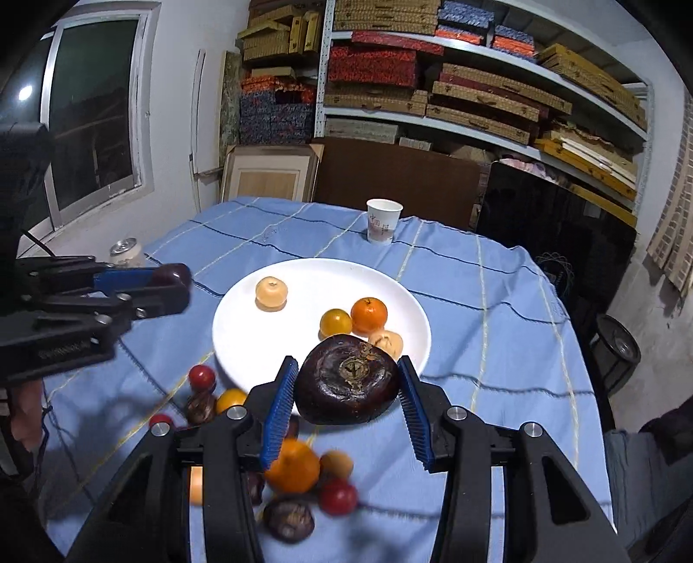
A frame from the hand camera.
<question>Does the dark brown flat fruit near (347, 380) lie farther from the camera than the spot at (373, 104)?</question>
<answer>No</answer>
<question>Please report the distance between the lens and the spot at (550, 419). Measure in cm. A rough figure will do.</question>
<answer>23 centimeters</answer>
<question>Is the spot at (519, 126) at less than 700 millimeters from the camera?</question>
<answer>No</answer>
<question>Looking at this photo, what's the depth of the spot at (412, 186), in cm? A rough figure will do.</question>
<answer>124 centimeters</answer>
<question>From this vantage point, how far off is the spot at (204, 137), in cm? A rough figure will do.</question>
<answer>123 centimeters</answer>
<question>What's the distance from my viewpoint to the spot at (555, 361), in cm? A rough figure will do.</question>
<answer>30 centimeters</answer>
